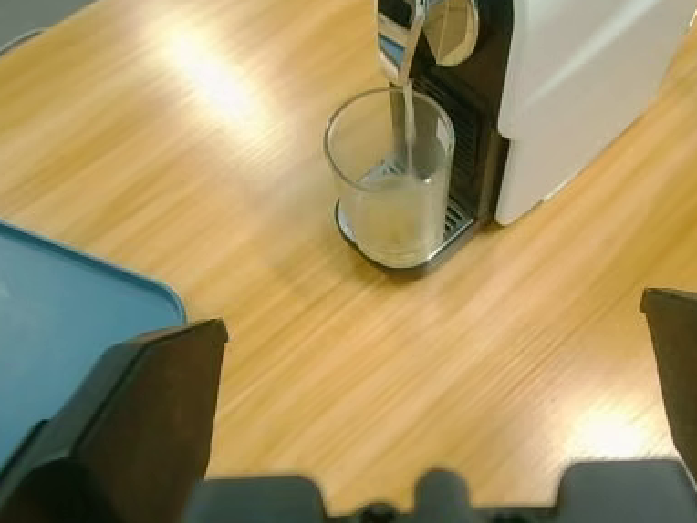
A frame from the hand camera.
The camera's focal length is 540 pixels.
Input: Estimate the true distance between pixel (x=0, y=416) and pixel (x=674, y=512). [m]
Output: 0.420 meters
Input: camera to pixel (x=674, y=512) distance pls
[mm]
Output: 46 millimeters
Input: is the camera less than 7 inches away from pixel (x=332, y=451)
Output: no
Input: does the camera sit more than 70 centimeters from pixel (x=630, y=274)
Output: no
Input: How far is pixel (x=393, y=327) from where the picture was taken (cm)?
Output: 37.6 centimeters
